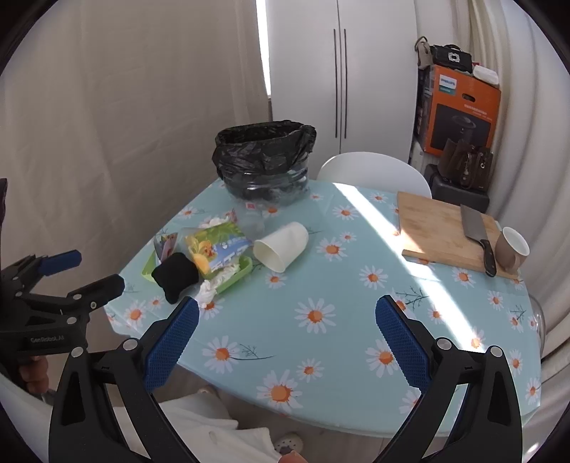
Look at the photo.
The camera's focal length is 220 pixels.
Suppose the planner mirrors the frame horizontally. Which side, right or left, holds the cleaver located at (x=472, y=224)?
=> left
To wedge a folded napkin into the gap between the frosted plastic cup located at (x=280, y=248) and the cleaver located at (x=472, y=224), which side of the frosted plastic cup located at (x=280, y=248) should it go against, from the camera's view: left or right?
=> right
